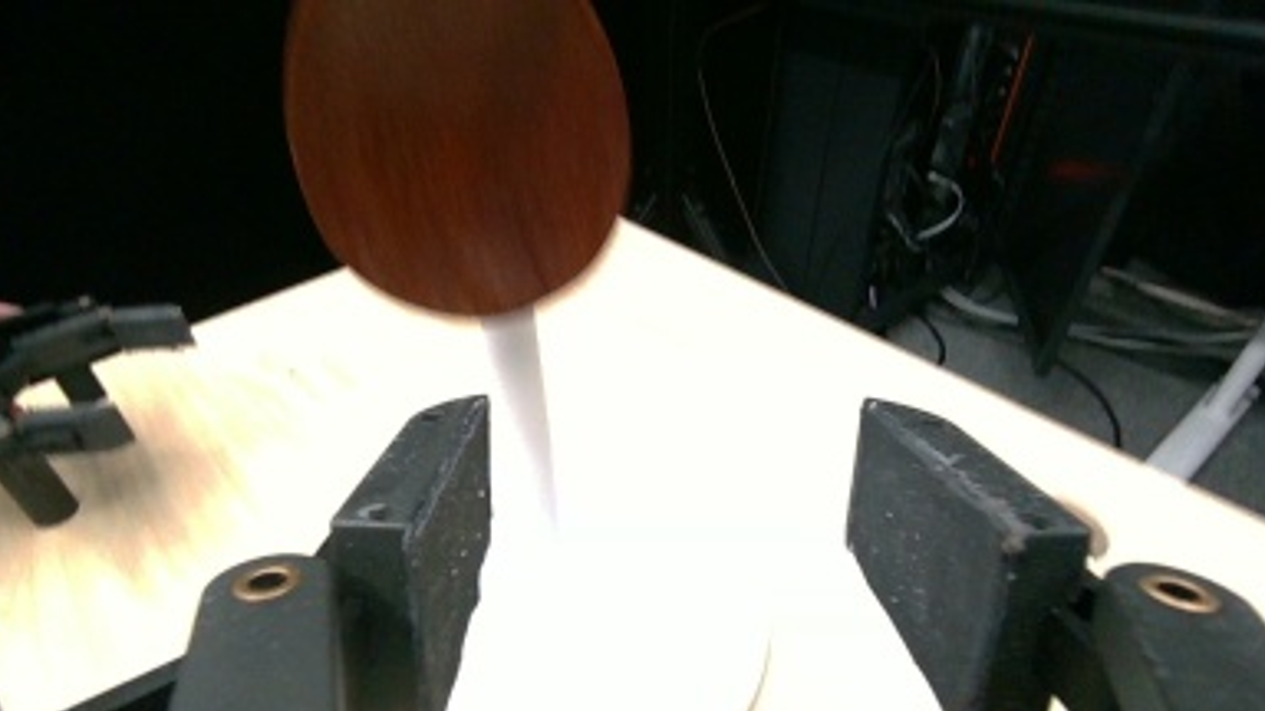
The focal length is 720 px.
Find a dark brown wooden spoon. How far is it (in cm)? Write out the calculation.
Position in the image: (456, 103)
Opposite edges: (294, 158), (627, 158)
Size in the image = 627 - 294 = 333 px
Real size ≈ 7.8 cm
Distance from the camera = focal length · real size / size in the image = 720 · 7.8 / 333 = 16.9 cm
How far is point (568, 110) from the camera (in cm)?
16.8
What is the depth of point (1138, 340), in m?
1.475
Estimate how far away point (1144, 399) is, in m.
1.388
